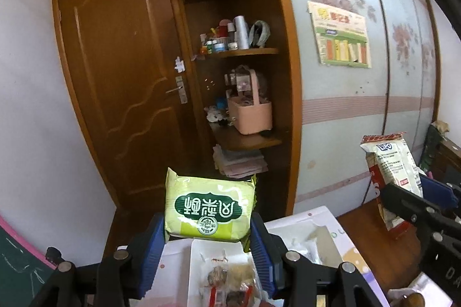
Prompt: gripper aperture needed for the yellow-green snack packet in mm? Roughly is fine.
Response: 35 mm.

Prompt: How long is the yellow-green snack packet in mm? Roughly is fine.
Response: 50 mm.

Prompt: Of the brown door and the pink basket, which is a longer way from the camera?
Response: The brown door.

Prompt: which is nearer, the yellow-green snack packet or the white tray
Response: The yellow-green snack packet.

